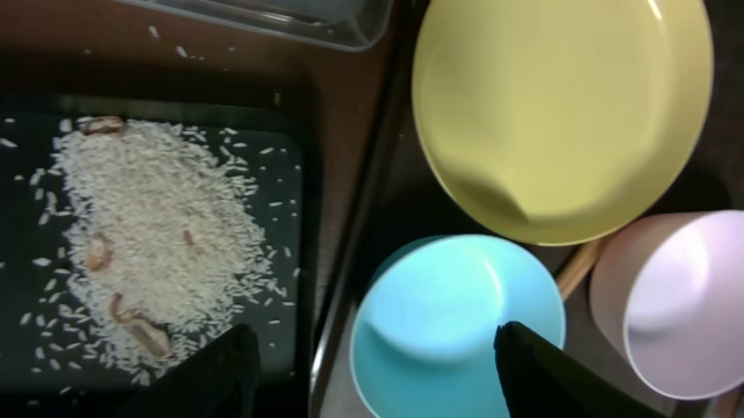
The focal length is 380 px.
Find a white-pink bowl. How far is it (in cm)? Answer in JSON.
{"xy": [667, 278], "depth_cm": 26.9}
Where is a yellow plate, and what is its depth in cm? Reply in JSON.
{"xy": [562, 85], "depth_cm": 22.9}
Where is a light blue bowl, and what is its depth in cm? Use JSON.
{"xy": [463, 283], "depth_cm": 24.1}
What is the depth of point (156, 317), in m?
0.213
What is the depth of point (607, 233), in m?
0.233
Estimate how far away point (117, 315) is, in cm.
21.0
